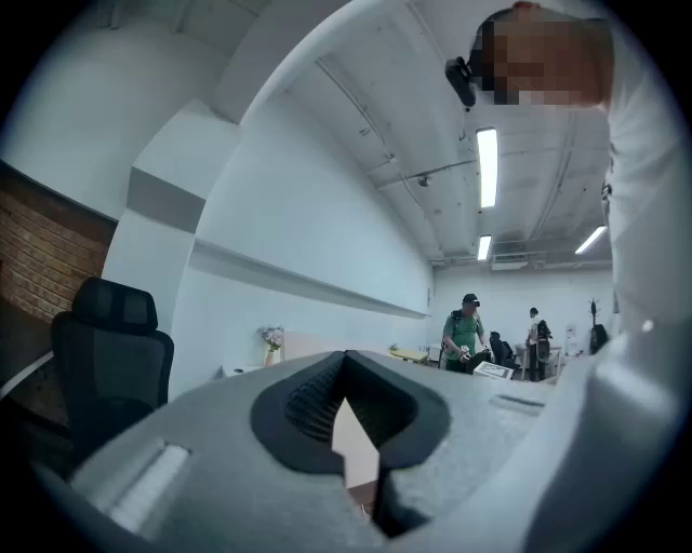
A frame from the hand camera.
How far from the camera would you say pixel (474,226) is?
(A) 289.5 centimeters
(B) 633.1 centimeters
A
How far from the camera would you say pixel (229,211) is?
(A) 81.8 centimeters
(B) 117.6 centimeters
A
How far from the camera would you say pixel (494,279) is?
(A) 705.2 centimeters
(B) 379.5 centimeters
B
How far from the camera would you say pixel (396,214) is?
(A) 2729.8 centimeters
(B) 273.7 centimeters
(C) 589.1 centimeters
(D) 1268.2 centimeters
B
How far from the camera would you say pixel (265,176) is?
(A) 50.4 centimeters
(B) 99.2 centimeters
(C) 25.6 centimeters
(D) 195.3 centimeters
B
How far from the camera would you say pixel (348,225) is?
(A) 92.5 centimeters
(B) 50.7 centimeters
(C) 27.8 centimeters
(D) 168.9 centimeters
D
